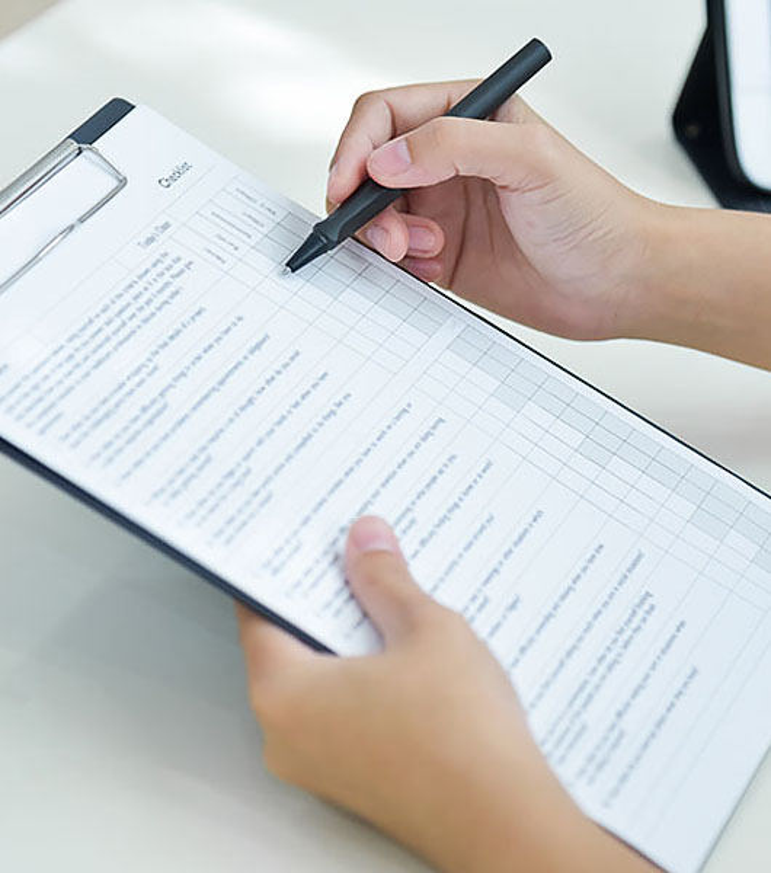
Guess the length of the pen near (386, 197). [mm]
Roughly 132mm.
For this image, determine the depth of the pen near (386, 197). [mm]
Roughly 754mm.
